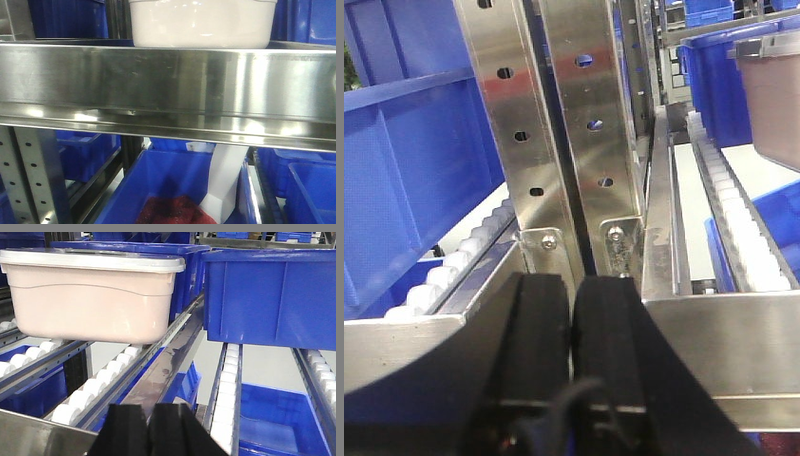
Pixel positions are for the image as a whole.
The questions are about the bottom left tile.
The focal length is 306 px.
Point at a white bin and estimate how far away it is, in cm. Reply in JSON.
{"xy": [89, 296], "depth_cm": 50.9}
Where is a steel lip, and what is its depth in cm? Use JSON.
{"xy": [9, 431], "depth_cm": 30.1}
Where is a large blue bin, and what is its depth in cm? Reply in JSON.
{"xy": [275, 296], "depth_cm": 55.1}
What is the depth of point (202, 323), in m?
0.644
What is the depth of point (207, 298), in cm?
58.8
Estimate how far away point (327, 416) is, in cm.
40.0
